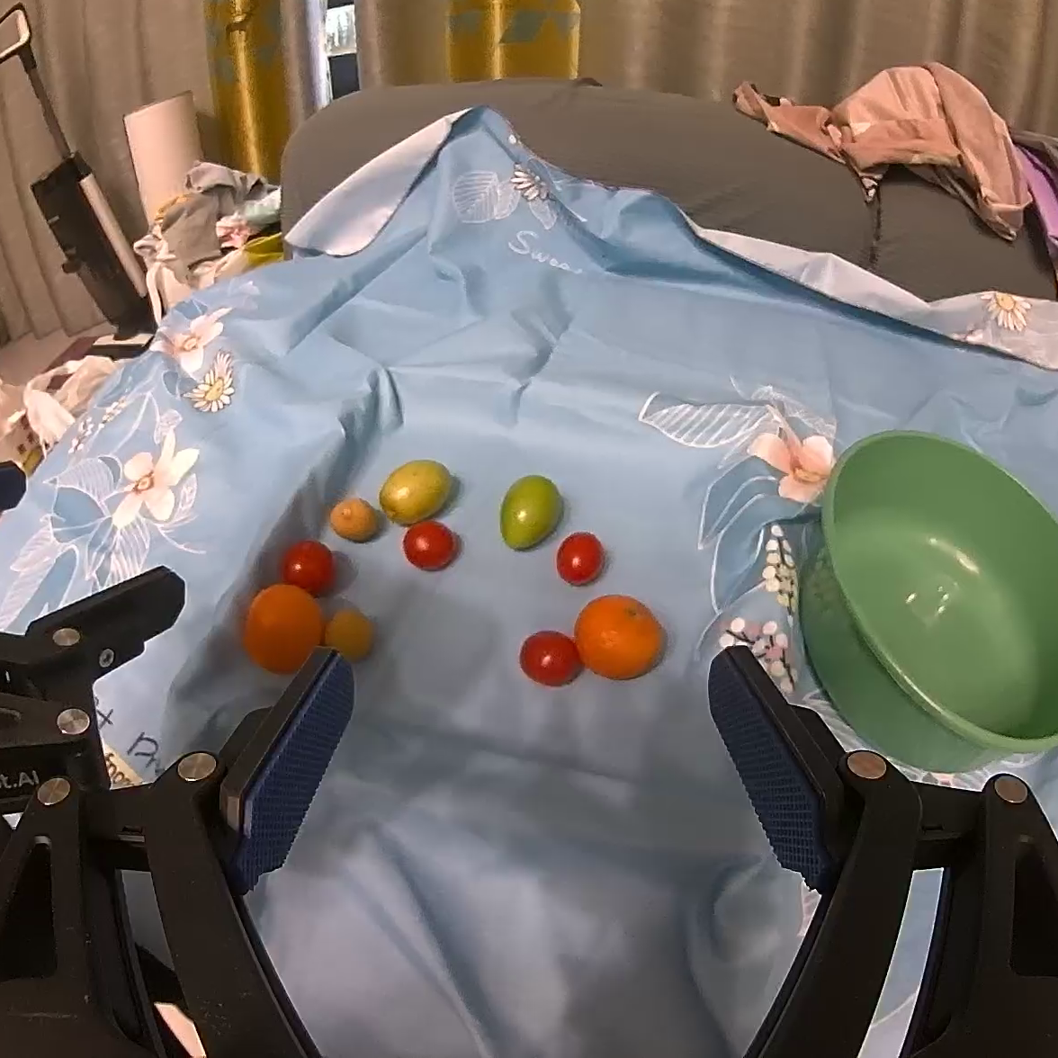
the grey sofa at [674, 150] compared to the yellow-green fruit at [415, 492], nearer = yellow-green fruit
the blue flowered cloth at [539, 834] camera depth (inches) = 7.5
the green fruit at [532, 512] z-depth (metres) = 0.311
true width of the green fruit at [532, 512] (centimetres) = 3.6
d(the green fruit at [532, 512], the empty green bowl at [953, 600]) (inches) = 11.2
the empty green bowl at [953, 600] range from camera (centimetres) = 28.5
